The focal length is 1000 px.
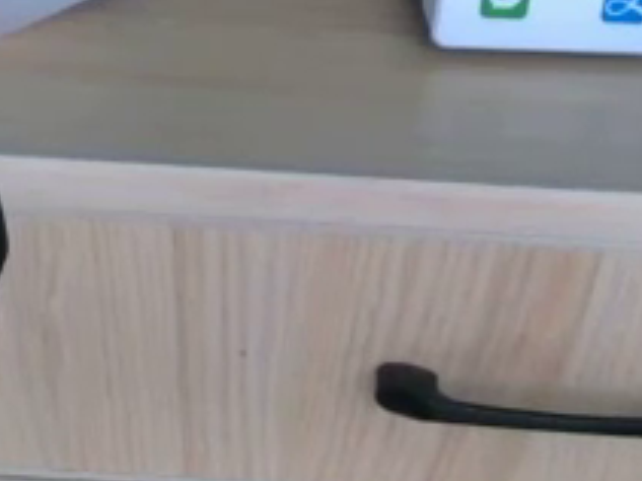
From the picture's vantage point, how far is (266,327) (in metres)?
0.347

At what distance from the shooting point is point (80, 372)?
14.34 inches

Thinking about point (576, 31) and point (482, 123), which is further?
point (576, 31)

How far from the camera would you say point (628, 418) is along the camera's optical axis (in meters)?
0.351

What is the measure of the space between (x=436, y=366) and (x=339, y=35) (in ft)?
0.436

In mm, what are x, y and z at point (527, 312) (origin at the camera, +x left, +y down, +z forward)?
(-71, 26, 341)

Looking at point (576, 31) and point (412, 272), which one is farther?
point (576, 31)

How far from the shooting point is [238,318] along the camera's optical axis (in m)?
0.346

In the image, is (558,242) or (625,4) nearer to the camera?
(558,242)

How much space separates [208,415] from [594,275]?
150 mm

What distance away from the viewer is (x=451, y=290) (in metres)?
0.336

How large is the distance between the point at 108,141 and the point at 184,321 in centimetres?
7.0

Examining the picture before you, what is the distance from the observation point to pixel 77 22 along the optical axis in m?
0.384

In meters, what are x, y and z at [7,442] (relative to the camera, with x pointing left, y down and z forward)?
(0.122, 0.080, 0.389)

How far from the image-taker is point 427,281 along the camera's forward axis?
0.334 meters

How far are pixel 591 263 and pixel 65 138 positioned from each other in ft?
0.572

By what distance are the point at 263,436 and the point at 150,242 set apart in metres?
0.098

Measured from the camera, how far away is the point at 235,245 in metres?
0.326

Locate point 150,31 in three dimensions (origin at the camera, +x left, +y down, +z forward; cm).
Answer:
(6.4, -7.8, 38.1)

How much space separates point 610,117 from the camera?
350 millimetres

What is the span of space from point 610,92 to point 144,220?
0.572 ft
